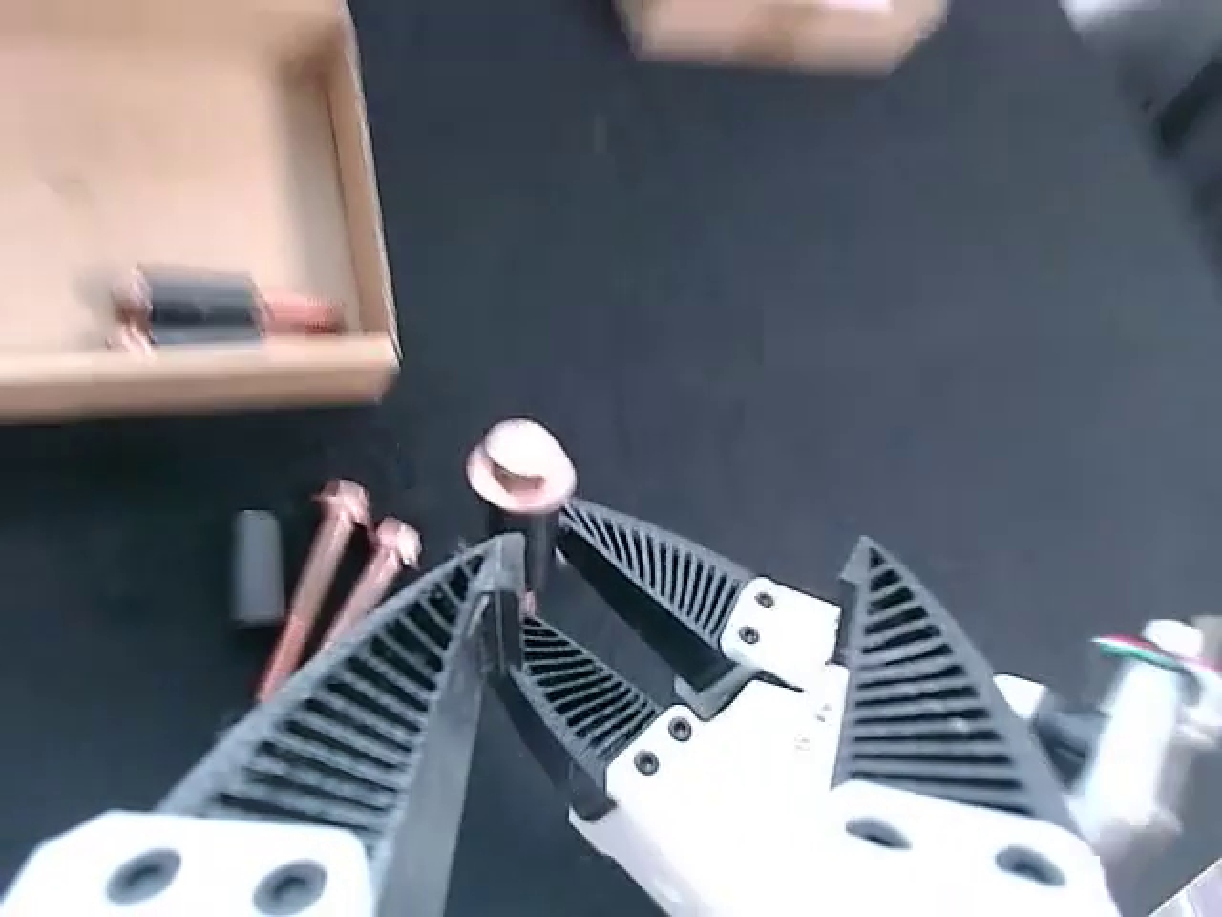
What is the longest measurement of the spare sleeve in cm? Answer: 4.0 cm
For this image, determine the depth of the spare sleeve. Report lengths in cm. Answer: 29.3 cm
